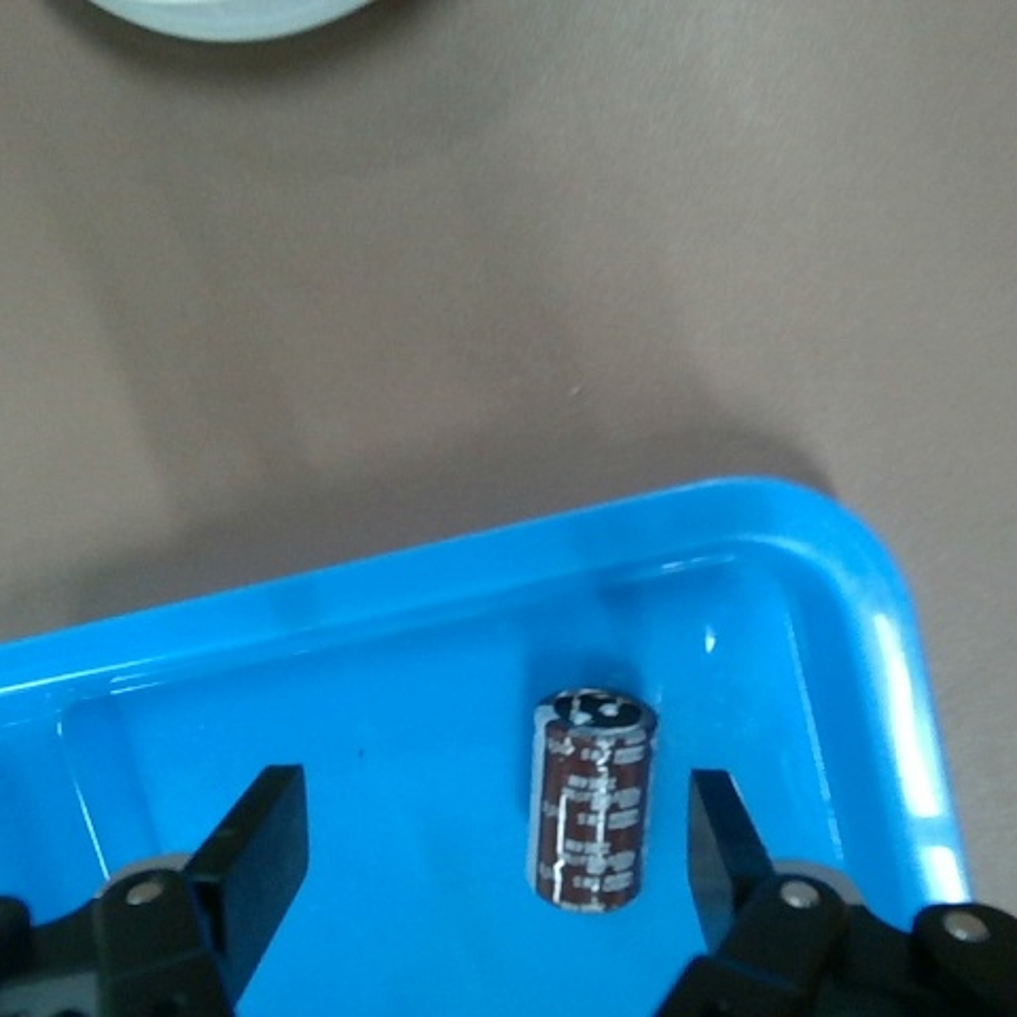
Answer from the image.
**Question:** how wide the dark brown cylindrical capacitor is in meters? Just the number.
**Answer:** 0.028

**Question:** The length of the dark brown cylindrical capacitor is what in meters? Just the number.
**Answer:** 0.052

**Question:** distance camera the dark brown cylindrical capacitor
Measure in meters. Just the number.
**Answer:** 0.189

